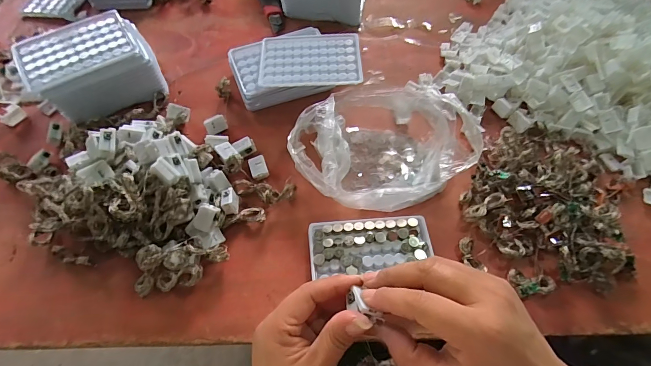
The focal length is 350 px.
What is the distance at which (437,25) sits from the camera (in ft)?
1.910

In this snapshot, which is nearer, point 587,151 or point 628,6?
point 587,151

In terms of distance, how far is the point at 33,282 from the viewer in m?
0.356

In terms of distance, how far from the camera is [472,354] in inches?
8.10

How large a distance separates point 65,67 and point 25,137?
0.115 meters

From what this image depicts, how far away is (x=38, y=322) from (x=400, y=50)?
1.850 ft

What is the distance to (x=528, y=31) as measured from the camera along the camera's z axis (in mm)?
520

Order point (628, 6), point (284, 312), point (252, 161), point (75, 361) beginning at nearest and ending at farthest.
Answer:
point (284, 312)
point (252, 161)
point (628, 6)
point (75, 361)

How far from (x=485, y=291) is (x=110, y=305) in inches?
13.56

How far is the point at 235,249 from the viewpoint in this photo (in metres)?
0.378

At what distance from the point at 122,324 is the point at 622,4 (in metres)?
0.813

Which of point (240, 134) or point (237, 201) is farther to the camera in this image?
point (240, 134)

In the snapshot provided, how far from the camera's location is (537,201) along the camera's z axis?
15.91 inches

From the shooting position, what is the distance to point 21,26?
1.846 feet

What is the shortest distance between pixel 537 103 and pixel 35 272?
626mm

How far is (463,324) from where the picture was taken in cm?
20.5

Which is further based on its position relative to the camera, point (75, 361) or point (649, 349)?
point (75, 361)

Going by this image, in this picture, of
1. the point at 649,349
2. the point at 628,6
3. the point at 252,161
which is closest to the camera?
the point at 252,161

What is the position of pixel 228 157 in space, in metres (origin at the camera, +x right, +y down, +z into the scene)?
(-0.115, -0.030, 0.412)

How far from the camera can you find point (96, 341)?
0.329 metres

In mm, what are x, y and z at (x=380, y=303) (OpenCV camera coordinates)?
(37, 82, 236)

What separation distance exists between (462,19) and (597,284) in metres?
0.446

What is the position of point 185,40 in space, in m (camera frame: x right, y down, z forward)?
(-0.220, -0.224, 0.550)
